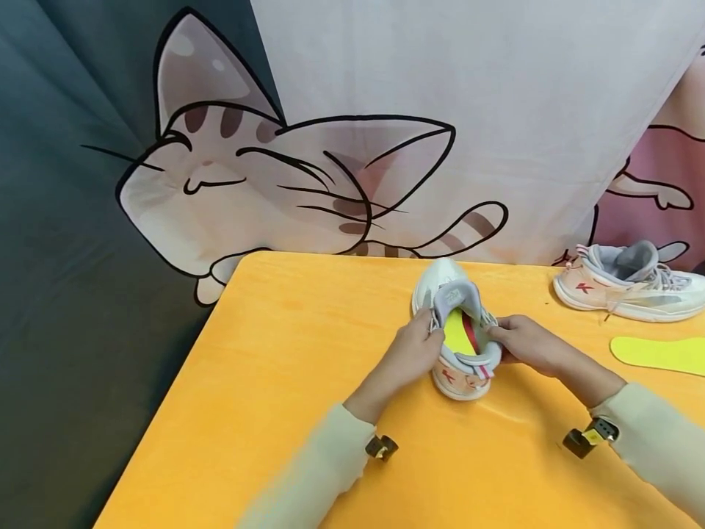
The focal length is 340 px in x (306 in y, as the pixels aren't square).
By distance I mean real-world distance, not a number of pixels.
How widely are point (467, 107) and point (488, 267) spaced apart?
1.237 ft

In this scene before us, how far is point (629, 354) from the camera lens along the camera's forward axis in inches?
21.16

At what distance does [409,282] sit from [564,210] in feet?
1.065

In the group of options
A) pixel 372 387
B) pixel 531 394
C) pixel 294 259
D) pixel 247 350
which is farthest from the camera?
pixel 294 259

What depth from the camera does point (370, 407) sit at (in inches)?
15.97

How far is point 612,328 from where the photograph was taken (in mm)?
563

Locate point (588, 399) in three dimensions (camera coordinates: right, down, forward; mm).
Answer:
(270, 173, 360)

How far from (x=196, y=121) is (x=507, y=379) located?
2.200ft

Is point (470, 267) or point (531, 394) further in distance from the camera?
point (470, 267)

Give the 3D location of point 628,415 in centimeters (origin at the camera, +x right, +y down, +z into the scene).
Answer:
(28.1, 17.1, 31.4)

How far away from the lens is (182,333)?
65.2 centimetres

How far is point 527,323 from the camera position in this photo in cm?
42.9

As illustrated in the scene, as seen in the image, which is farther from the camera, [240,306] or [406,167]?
[240,306]

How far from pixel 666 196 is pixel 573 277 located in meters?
0.206

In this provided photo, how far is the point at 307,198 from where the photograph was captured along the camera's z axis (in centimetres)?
64.9

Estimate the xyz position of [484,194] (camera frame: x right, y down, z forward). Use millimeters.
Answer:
(227, -133, 563)

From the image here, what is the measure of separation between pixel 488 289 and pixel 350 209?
332mm

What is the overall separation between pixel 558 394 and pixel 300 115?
24.09 inches

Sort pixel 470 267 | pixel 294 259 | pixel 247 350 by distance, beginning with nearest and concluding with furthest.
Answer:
pixel 247 350, pixel 470 267, pixel 294 259

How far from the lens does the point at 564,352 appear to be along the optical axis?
1.228 feet

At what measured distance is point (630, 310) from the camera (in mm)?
552

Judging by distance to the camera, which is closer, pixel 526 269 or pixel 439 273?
pixel 439 273

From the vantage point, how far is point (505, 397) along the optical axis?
0.522 m
